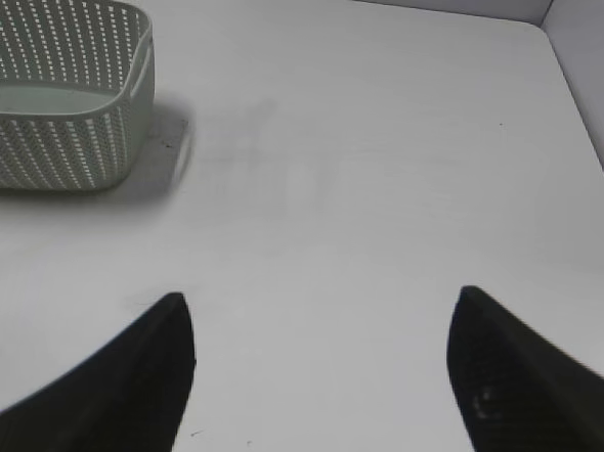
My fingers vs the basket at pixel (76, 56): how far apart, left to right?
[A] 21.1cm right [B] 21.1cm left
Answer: B
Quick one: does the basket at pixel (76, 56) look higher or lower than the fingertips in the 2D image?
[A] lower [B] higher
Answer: B
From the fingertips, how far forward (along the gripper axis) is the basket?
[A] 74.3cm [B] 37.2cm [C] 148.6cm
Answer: B
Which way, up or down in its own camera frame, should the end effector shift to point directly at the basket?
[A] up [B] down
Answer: A
